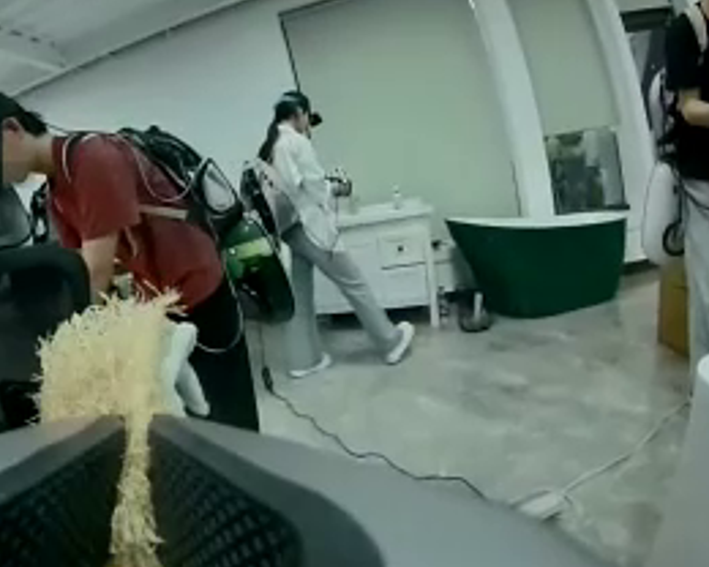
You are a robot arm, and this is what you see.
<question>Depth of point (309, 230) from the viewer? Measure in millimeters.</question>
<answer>2154mm</answer>
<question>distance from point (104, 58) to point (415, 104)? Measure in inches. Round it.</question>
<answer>111in</answer>
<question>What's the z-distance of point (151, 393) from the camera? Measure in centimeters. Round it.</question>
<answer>11cm</answer>
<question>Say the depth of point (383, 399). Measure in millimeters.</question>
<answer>2109mm</answer>
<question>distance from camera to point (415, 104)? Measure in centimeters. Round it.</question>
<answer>327cm</answer>
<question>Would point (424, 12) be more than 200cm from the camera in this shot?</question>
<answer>yes</answer>
